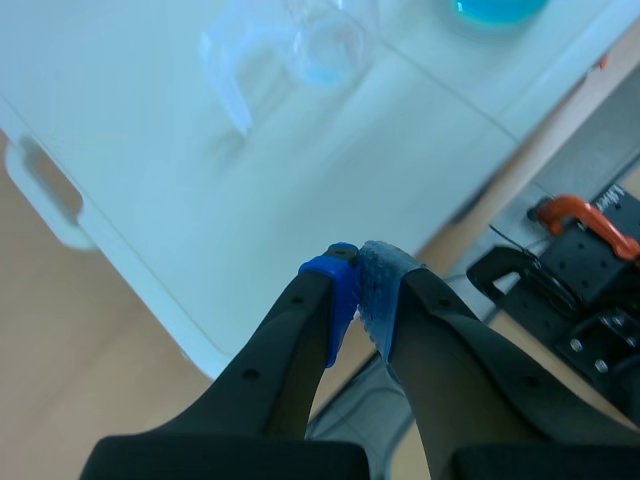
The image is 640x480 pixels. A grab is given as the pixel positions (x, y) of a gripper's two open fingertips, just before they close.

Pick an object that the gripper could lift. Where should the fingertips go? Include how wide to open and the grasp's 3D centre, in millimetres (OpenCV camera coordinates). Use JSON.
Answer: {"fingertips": [[193, 68], [219, 47]], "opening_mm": 28, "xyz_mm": [-97, -158, 324]}

